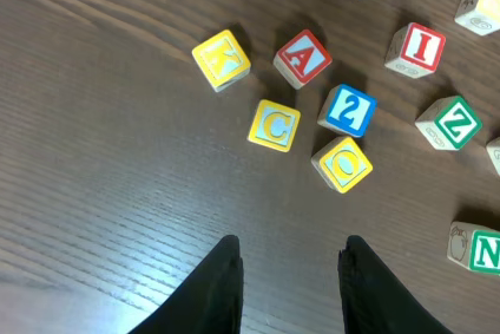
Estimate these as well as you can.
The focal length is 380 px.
Would a gripper starting at the right edge of the image have more or less risk of hitting the blue-framed block at x=364, y=103 than one at the left edge?
=> more
To slide the yellow block at x=344, y=163 to the nearest side edge of the photo, which way should it move, right or left?
=> right
